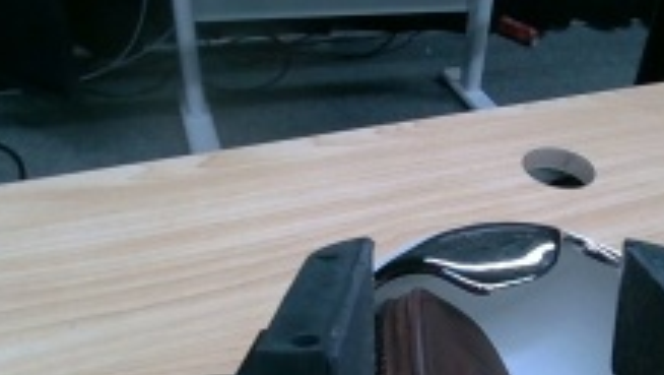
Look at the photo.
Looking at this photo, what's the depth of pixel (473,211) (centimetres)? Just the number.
39.6

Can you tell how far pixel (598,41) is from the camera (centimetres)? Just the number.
234.3

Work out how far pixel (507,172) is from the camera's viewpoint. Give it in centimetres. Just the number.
43.2

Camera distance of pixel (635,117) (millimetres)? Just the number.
499

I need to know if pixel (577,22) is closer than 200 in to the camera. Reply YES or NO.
YES

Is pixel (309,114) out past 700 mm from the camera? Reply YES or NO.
YES

